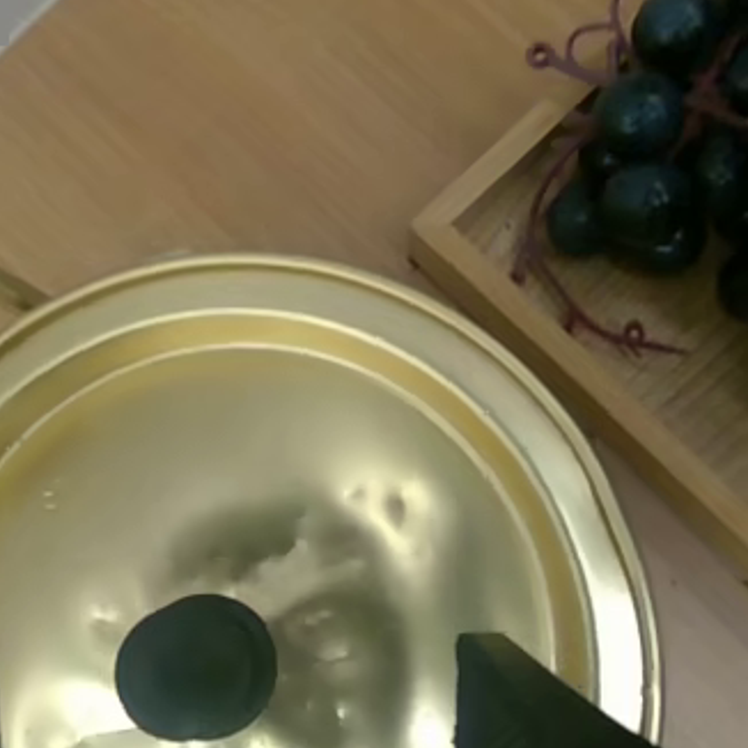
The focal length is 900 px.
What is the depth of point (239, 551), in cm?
18.2
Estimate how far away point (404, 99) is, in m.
0.273
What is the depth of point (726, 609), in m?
0.240
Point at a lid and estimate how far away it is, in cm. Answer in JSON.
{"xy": [269, 466], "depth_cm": 18.7}
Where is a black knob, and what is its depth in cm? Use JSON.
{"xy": [198, 661], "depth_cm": 15.2}
